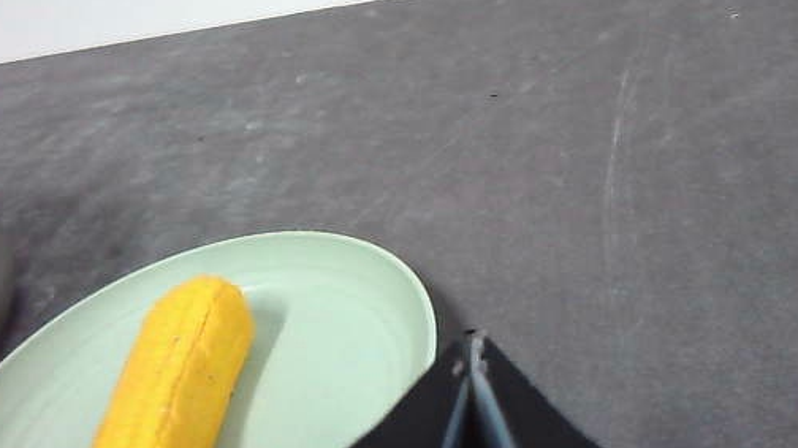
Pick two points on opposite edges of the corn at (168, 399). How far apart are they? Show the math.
Physical size ~ 4.0 cm
Opposite edges: (119, 381), (221, 419)
Size in the image = sqrt((221 - 119)**2 + (419 - 381)**2) = 109 px
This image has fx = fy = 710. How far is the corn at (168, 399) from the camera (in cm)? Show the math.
Distance from the camera = focal length * physical size / size in the image = 710 * 4.0 / 109 = 26.1 cm
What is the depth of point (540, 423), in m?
0.096
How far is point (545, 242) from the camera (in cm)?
35.5
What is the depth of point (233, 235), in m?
0.415
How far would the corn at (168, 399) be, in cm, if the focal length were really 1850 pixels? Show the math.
Distance from the camera = focal length * physical size / size in the image = 1850 * 4.0 / 109 = 67.9 cm
